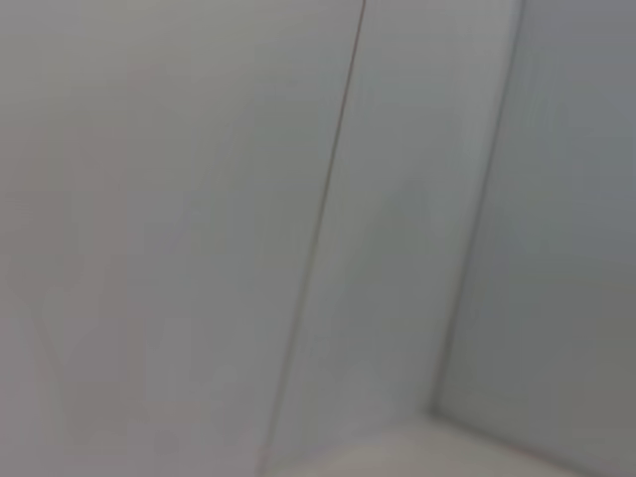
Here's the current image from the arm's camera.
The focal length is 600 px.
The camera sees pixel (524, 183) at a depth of 81 cm.
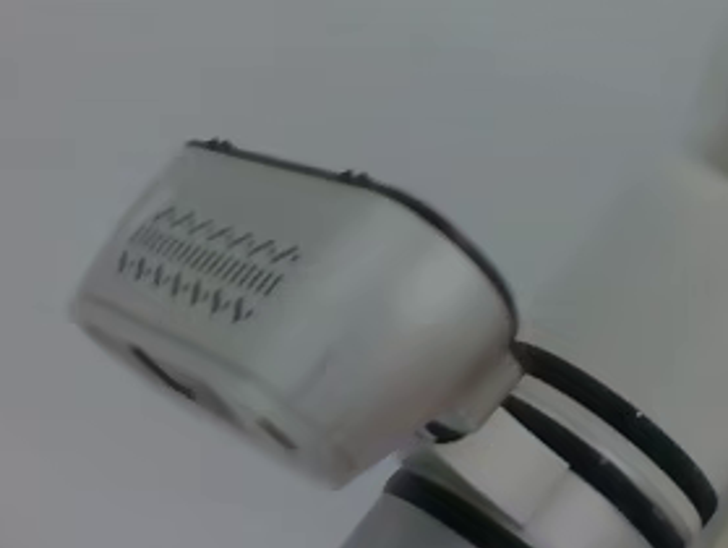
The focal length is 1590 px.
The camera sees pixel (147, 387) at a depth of 74 cm.
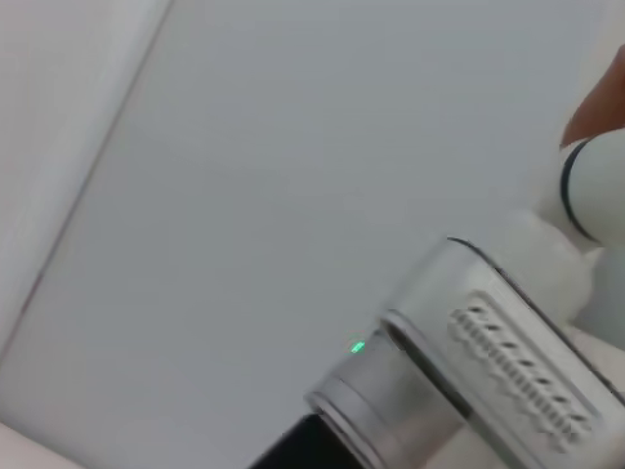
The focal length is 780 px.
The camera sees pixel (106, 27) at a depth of 67 cm.
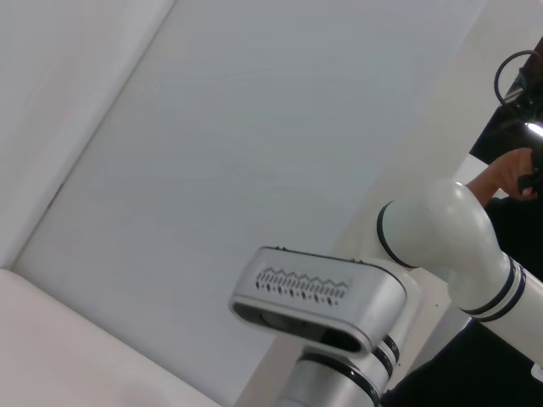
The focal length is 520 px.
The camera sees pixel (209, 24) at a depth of 74 cm.
